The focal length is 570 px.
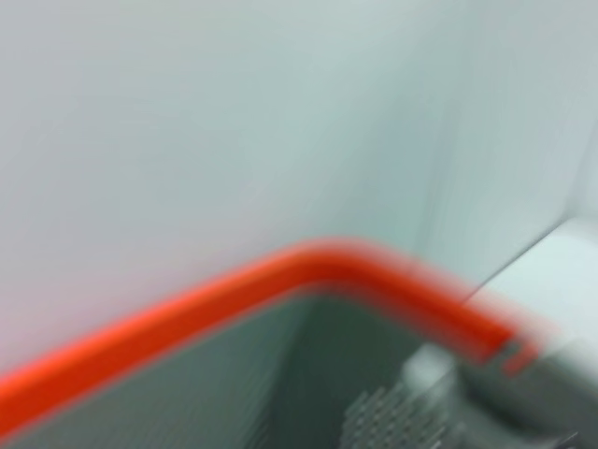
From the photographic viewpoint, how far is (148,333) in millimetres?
284

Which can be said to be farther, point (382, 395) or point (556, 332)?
point (556, 332)

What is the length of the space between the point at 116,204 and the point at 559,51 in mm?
460

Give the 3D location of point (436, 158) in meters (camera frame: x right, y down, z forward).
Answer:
(0.115, -0.056, 0.459)

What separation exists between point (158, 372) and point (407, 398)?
13.6 cm

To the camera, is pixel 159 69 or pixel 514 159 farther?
pixel 514 159

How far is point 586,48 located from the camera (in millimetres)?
585

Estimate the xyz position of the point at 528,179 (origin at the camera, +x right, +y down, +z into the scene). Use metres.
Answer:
(0.252, -0.053, 0.616)

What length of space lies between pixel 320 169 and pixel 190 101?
112mm

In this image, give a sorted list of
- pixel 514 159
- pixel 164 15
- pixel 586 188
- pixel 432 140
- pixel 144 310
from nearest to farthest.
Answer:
1. pixel 164 15
2. pixel 144 310
3. pixel 432 140
4. pixel 514 159
5. pixel 586 188

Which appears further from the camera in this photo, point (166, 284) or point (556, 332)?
point (556, 332)

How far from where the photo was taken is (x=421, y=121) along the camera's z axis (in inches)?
16.56

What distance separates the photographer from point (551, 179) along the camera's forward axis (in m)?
0.670

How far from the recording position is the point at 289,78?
309mm

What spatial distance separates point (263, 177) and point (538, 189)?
0.444 meters

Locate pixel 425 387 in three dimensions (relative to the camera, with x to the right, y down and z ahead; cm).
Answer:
(7.2, 8.6, 30.9)

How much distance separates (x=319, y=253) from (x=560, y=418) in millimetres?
164

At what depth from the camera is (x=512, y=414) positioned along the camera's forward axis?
0.281m

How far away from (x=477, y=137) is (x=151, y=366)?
0.343m

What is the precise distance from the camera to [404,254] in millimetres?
484

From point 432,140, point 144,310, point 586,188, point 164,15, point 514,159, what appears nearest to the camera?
point 164,15

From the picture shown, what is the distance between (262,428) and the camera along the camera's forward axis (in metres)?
0.354

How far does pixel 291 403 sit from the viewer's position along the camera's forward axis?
13.83 inches
